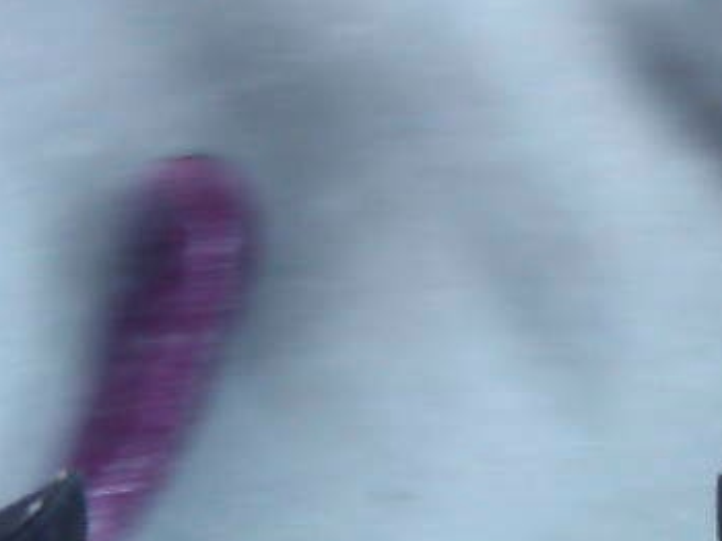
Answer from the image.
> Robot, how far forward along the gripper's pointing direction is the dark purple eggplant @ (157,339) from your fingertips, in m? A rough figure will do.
0.17 m
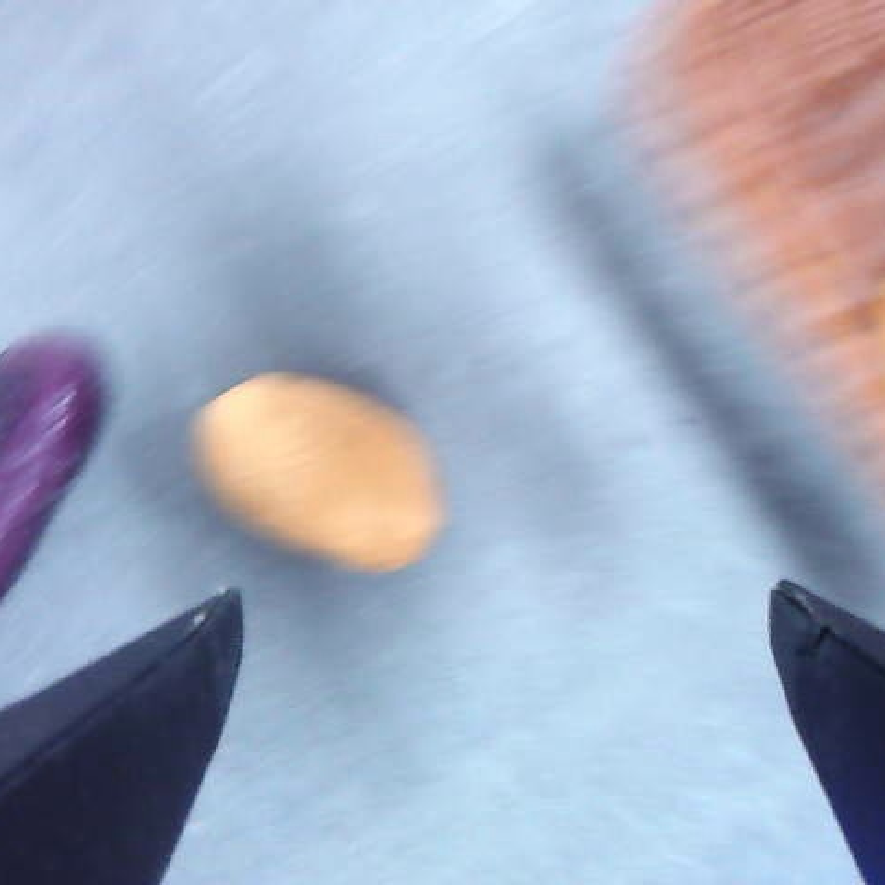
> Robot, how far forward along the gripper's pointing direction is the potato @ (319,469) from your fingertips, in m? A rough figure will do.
0.15 m
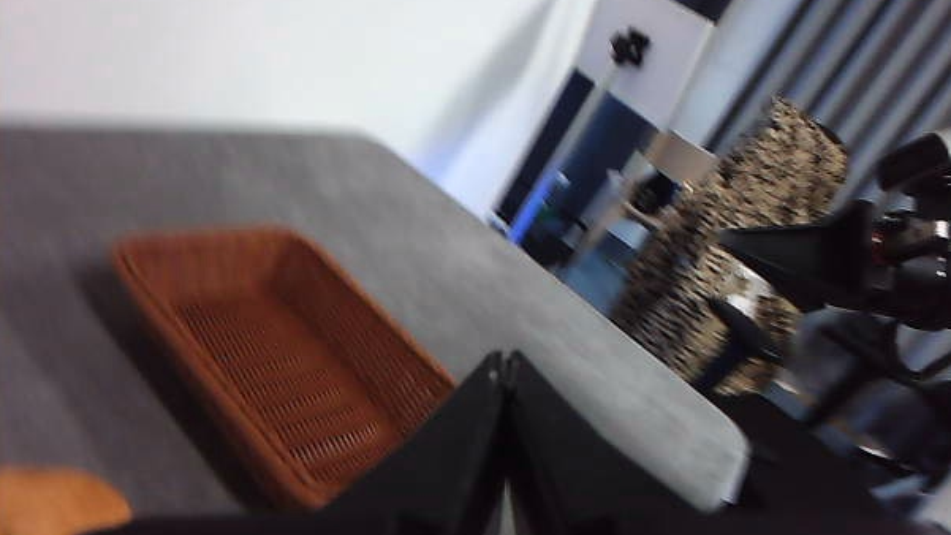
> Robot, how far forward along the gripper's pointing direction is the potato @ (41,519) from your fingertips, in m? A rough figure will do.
0.17 m
